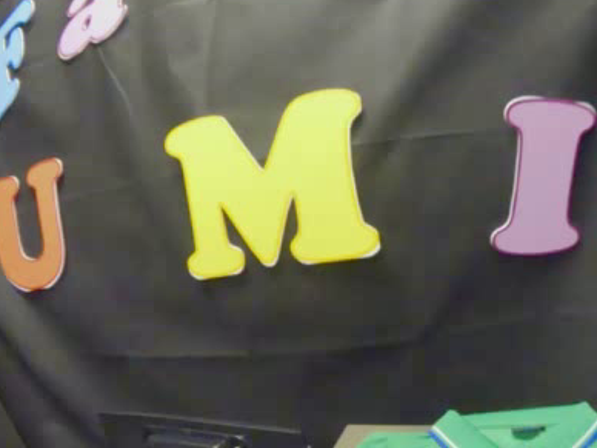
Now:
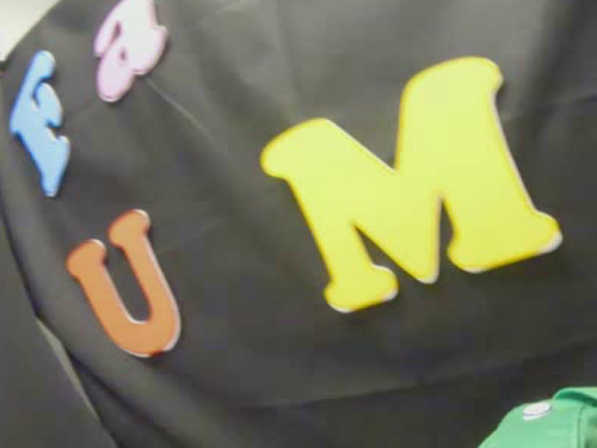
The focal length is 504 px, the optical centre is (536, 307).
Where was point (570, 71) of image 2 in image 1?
[421, 111]
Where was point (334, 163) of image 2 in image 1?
[219, 154]
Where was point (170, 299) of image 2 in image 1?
[60, 242]
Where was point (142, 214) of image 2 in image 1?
[58, 163]
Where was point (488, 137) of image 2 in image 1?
[340, 156]
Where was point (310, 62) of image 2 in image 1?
[224, 66]
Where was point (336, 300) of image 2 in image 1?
[194, 268]
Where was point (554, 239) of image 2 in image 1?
[375, 249]
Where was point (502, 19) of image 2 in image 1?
[379, 60]
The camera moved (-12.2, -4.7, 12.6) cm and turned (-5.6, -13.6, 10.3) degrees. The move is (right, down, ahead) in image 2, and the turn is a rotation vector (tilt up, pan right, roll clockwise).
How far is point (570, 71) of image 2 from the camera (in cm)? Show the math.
In image 1: (421, 111)
Lens distortion: too large to triangulate
Estimated depth ≈ 59.7 cm
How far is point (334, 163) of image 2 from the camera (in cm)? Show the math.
In image 1: (219, 154)
Lens distortion: too large to triangulate
Estimated depth ≈ 65.6 cm
